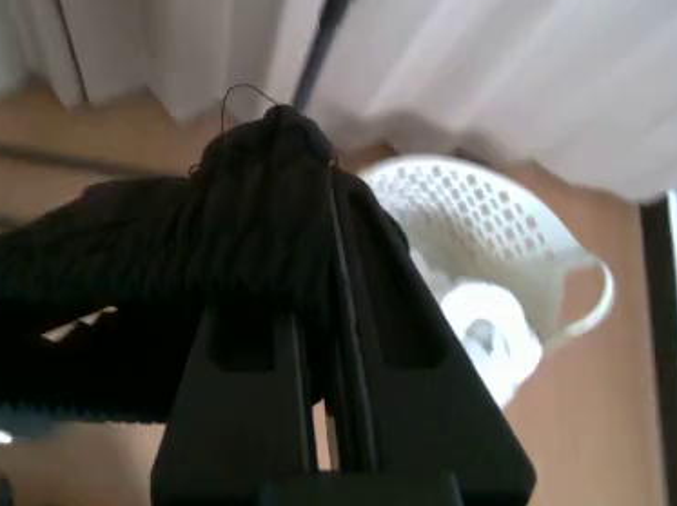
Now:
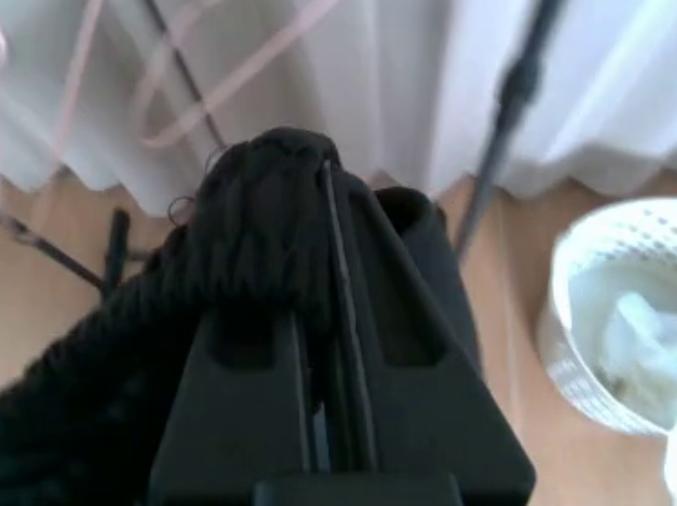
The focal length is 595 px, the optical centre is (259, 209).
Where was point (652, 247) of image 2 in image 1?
[435, 208]
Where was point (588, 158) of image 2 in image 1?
[402, 123]
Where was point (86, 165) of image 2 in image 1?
out of view
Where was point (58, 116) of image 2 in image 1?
out of view
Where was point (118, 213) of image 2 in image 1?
out of view
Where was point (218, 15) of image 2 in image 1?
out of view
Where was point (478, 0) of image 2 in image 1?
out of view
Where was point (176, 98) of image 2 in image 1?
out of view
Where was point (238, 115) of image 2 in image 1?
out of view
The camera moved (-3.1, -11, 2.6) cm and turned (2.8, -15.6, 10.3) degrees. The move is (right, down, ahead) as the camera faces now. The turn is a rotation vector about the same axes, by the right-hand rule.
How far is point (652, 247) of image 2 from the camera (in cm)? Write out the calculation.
Same point in image 1: (435, 208)
Lens distortion: small
Without the rotation = (435, 208) rotated by (-2.8, 15.6, -10.3) degrees = (630, 187)
Parallax in y = 187 - 247 = -60 px
Pixels from centre = 187 - 209 = -22 px
Depth = (focal length · move down - pixels from centre · move ahead) / parallax = (595 · (-11) - (-22) · 2.6) / (-60) = (-6545 - (-57.2)) / (-60) = -6487.8 / (-60) = 108.1 cm
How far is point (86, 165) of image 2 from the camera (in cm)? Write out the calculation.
Same point in image 1: out of view, so can't triangulate
Depth by eye ≈ 133.5 cm
